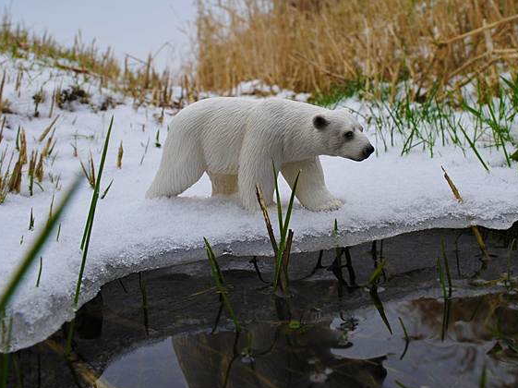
Q: how wide the white polar bear is (m)?
A: About 0.056 m across.
Q: How far from the camera would you say the white polar bear is (m)?
A: Maybe 0.304 m.
